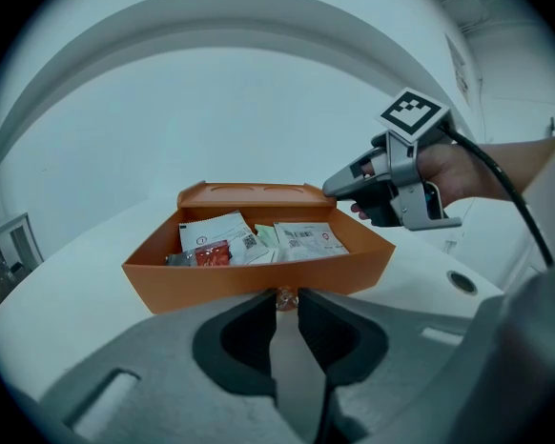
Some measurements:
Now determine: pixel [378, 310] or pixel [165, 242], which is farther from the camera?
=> Pixel [165, 242]
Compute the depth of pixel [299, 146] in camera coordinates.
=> 0.459 m
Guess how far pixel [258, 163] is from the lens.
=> 0.459 m
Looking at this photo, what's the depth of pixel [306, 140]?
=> 0.455 m
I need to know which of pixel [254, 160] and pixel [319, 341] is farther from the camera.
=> Pixel [254, 160]
